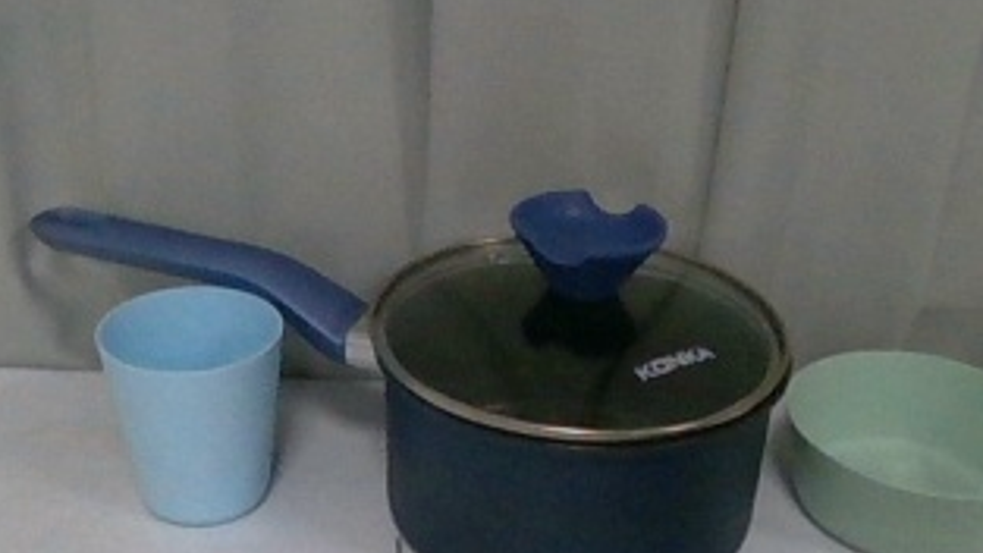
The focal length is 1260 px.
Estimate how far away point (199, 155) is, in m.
0.558
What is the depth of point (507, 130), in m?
0.549
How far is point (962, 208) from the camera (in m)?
0.573
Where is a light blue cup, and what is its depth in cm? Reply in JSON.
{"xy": [205, 457], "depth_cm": 51.5}
